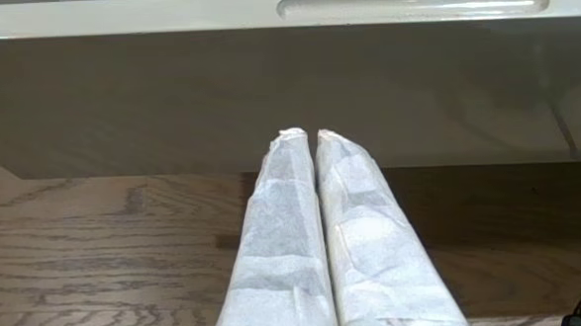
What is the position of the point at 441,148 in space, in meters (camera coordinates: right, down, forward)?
(0.105, -0.010, 0.458)

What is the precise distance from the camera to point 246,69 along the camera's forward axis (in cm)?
33.2

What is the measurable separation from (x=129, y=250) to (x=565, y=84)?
652 millimetres

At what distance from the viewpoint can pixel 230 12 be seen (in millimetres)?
293

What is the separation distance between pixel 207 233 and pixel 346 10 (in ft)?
2.05

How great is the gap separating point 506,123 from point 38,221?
0.68 meters

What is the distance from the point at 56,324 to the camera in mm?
838

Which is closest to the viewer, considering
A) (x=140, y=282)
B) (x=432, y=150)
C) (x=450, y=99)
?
(x=450, y=99)

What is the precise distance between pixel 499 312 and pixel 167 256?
1.469 ft

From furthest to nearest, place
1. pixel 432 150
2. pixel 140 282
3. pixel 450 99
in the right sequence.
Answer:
pixel 140 282 > pixel 432 150 > pixel 450 99

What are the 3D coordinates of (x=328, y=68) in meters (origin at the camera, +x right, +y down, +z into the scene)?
(0.019, -0.048, 0.336)

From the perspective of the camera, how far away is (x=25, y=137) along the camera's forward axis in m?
0.41

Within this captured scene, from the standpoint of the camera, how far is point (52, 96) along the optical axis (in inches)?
13.97

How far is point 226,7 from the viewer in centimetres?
29.3

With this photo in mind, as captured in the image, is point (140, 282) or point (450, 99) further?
point (140, 282)

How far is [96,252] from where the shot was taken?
87.0 cm

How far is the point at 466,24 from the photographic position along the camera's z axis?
0.983 ft

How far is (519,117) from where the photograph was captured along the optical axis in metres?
0.41

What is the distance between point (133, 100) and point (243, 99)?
2.46 inches

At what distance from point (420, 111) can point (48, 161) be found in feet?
0.86

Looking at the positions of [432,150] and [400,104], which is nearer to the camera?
[400,104]

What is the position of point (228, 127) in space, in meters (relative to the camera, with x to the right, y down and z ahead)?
(-0.040, -0.022, 0.408)
